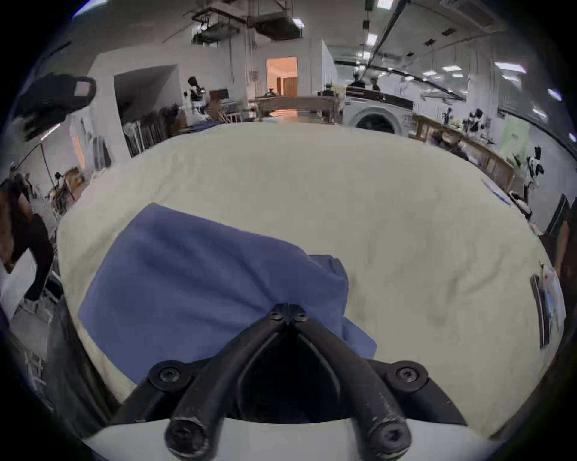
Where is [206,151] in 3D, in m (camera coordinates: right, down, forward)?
(-0.249, -0.240, 0.442)

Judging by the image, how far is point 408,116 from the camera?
36.96 inches

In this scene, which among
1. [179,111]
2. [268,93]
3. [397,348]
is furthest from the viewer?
[179,111]

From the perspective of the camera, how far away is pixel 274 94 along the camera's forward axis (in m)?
2.78

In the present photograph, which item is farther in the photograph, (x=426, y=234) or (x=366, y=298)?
(x=426, y=234)

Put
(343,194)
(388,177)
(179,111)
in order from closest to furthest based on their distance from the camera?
(343,194), (388,177), (179,111)

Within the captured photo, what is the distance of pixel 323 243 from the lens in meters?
0.17

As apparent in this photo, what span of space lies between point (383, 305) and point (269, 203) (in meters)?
0.18

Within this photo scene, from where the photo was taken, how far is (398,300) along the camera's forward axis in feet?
0.39

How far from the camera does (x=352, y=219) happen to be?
19.4cm

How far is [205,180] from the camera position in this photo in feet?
0.94

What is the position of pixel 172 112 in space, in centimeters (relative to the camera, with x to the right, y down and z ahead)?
(-286.2, -292.5, 291.7)

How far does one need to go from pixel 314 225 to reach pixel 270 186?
0.11 metres

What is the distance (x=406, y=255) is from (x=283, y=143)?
16.73 inches

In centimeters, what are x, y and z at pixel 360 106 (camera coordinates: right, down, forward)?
(56.7, -98.5, 103.9)

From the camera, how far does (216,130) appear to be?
75.5 centimetres

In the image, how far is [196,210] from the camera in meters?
0.22

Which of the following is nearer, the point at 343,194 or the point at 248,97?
the point at 343,194

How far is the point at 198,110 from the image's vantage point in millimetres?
2717

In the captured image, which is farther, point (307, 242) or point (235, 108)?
point (235, 108)

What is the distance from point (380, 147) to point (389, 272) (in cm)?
50.1

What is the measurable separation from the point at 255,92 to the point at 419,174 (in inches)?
264.37

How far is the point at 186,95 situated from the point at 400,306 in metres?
4.20
